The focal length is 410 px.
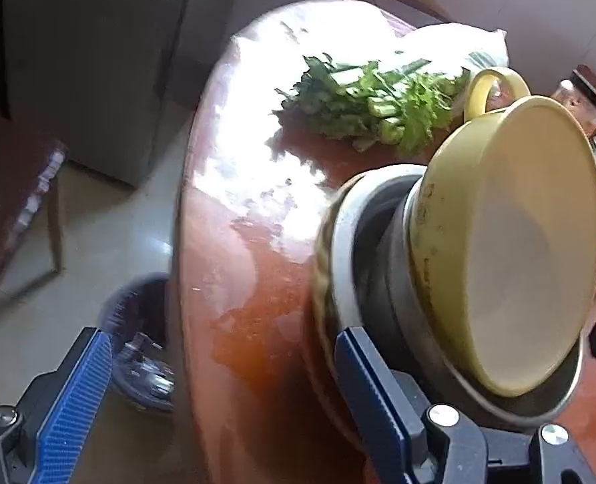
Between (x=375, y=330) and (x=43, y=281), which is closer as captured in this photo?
(x=375, y=330)

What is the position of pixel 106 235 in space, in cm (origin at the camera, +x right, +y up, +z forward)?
(-50.8, 1.4, 100.8)

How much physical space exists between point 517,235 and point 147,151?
40.41 inches

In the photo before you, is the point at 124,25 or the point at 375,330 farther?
the point at 124,25

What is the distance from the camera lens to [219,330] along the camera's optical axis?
0.188m

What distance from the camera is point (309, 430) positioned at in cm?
17.8

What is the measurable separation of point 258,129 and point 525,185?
0.201 metres

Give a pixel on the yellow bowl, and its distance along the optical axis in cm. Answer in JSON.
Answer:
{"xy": [517, 242], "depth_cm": 13.6}

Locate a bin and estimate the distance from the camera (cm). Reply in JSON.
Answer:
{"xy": [144, 348], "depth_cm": 72.1}

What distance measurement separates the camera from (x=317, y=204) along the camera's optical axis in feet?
0.878

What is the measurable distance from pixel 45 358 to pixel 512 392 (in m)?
0.926

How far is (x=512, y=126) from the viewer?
119 millimetres

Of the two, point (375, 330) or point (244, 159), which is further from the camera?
point (244, 159)

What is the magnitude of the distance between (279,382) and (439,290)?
96 mm

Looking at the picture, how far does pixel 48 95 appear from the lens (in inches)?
34.78

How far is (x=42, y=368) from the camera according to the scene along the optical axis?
75.2 cm

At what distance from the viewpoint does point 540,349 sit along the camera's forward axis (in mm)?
145

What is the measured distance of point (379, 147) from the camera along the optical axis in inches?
13.45

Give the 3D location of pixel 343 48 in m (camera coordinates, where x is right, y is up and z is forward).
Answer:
(0.062, 0.230, 0.453)
